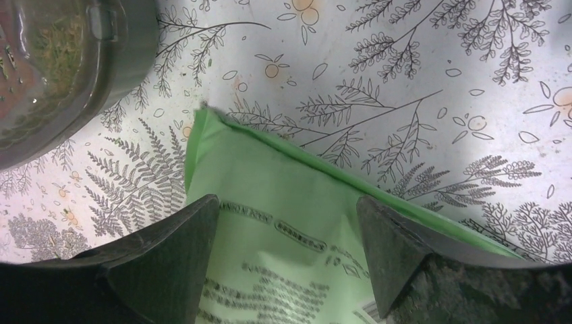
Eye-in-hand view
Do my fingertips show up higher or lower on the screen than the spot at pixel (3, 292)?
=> higher
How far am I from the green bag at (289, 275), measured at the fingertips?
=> 1.4 in
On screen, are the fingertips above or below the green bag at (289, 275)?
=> above
